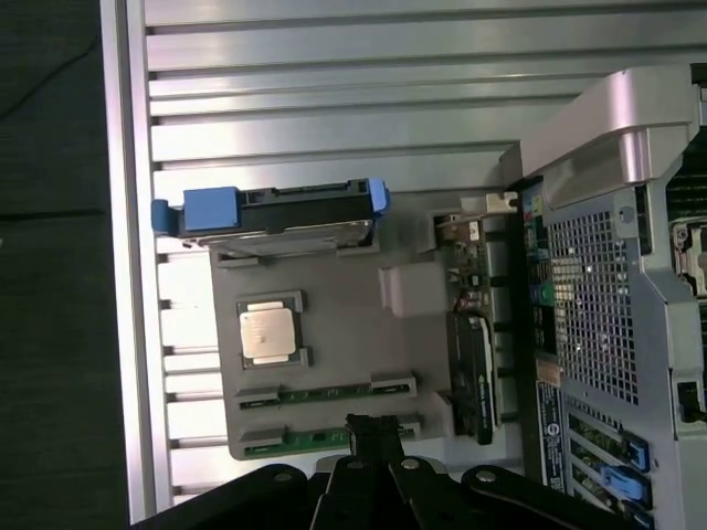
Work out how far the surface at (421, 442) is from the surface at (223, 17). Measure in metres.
roughly 0.41 metres
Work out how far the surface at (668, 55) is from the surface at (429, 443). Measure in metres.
roughly 0.40 metres
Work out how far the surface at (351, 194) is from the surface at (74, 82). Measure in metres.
roughly 1.40 metres
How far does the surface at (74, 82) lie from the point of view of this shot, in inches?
About 49 inches.
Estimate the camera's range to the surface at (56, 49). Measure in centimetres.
The camera is 126 centimetres from the surface at (56, 49).
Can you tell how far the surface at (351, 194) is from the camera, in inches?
9 inches from the camera.
